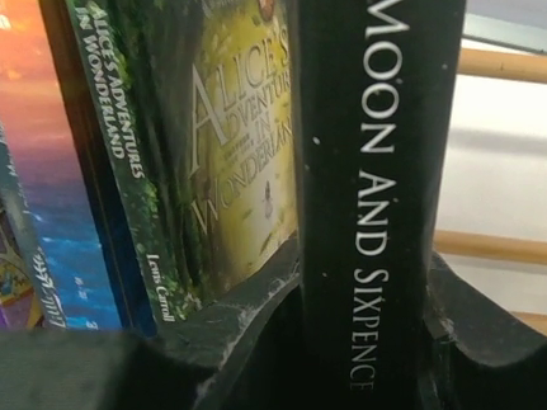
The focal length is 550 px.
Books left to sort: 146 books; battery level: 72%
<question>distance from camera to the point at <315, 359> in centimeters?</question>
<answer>~8.8 cm</answer>
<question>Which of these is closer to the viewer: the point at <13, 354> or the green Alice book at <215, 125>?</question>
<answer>the point at <13, 354></answer>
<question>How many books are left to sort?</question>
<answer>There are 146 books left to sort.</answer>
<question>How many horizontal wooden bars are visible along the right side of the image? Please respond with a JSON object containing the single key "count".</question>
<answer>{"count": 3}</answer>
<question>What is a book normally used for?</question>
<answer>A book is normally used for reading.</answer>
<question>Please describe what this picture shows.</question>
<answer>The picture shows several upright books, including a green copy of Alice's Adventures in Wonderland and a dark book whose spine reads "Moon and Sixpence", with dark gripper fingers in the foreground.</answer>
